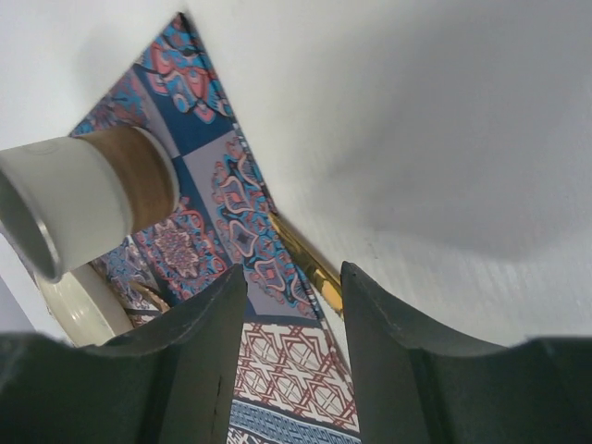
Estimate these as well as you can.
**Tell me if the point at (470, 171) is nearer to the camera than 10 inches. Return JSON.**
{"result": true}

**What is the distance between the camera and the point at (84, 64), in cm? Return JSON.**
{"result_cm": 25}

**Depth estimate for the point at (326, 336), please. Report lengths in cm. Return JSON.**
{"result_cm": 21}

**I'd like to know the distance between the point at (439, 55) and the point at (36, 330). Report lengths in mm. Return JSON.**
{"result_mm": 1006}

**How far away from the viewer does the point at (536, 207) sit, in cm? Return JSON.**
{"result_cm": 12}

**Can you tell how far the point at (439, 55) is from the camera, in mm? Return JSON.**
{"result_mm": 120}

